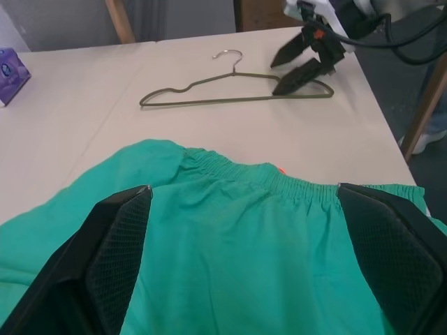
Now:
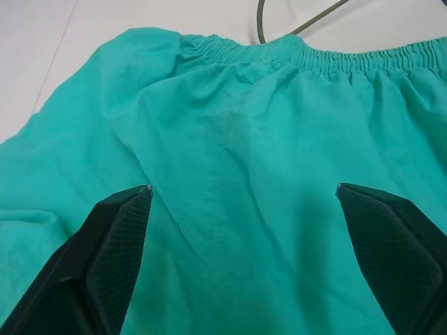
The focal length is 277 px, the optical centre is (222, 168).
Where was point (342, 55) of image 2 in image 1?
[308, 184]
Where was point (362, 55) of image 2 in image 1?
[324, 187]
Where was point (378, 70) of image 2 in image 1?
[331, 203]
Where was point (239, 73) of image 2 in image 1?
[223, 189]
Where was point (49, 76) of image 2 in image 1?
[81, 155]
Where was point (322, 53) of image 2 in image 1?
[293, 180]
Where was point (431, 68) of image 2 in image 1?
hidden
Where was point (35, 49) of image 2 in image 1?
[77, 130]
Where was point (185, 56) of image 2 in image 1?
[186, 167]
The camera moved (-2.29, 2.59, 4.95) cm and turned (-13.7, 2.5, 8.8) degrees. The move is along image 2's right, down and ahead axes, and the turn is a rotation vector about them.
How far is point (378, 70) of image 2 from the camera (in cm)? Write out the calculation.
Match in image 1: (331, 203)
Lens distortion: small
Without the rotation = (331, 203) rotated by (13.7, -2.5, -8.8) degrees = (317, 121)
Parallax in x = 317 − 378 = -61 px
Pixels from centre = 317 − 222 = 95 px
Depth = (focal length × move right − pixels from centre × move ahead) / parallax = (277 × (-2.29) − 95 × 4.95) / (-61) = (-634.33 − 470.25) / (-61) = -1104.58 / (-61) = 18.1 cm
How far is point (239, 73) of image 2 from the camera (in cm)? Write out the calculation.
Match in image 1: (223, 189)
Lens distortion: small
Without the rotation = (223, 189) rotated by (13.7, -2.5, -8.8) degrees = (209, 123)
Parallax in y = 123 − 73 = 50 px
Pixels from centre = 123 − 168 = -45 px
Depth = (focal length × move down − pixels from centre × move ahead) / parallax = (277 × 2.59 − (-45) × 4.95) / 50 = (717.43 − (-222.75)) / 50 = 940.18 / 50 = 18.8 cm
